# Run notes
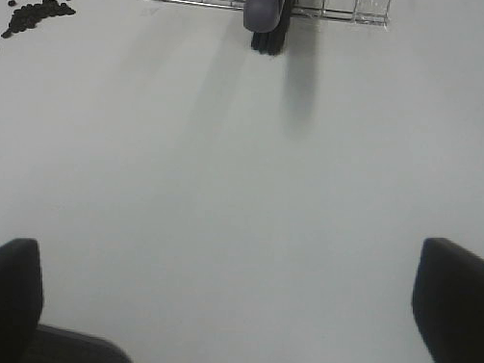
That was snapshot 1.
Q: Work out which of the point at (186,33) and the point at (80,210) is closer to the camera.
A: point at (80,210)
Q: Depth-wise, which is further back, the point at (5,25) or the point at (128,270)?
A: point at (5,25)
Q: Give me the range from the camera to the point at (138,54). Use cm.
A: 52
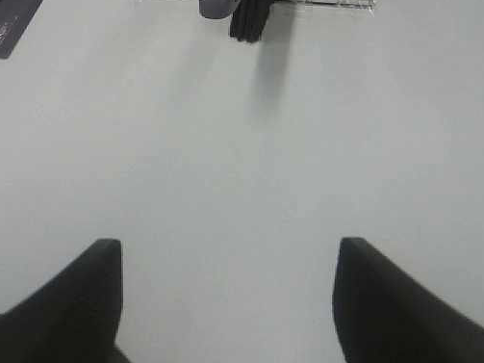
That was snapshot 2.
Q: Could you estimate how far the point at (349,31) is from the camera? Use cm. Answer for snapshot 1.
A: 55
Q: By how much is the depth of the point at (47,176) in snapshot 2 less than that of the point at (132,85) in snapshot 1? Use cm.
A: 7
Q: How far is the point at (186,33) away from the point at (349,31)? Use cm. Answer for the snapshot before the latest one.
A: 19
